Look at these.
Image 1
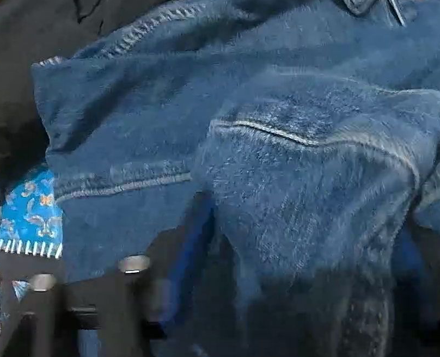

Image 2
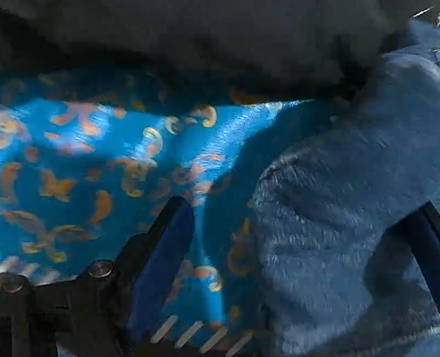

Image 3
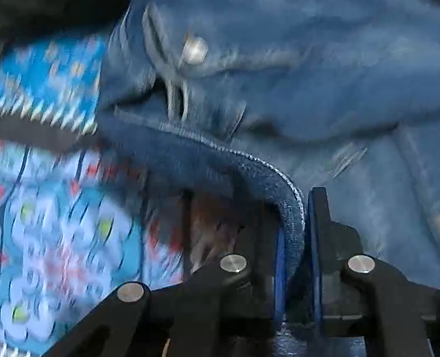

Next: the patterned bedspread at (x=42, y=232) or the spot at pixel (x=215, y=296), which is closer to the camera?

The spot at pixel (x=215, y=296).

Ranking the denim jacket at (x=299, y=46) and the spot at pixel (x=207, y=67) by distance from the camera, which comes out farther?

The denim jacket at (x=299, y=46).

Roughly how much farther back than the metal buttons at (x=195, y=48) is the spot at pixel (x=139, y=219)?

0.03 metres.

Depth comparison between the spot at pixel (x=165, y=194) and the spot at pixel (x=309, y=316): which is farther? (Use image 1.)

The spot at pixel (x=165, y=194).

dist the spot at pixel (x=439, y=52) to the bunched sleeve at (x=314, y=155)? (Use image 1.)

0.10 metres.

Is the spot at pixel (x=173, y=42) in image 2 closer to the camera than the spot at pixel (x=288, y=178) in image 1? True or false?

True.

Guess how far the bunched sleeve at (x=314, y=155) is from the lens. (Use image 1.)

0.10 metres.

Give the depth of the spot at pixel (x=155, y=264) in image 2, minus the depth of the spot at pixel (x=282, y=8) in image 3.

-0.16 metres.

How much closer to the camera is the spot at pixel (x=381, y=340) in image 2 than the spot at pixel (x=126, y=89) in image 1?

0.10 metres.

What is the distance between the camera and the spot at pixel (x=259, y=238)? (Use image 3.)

0.09 metres.

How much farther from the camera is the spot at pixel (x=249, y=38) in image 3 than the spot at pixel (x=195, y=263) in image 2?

0.10 metres.

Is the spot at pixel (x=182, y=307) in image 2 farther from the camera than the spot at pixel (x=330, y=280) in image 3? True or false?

True.

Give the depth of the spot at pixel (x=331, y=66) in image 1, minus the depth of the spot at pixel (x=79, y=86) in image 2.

0.03 metres.

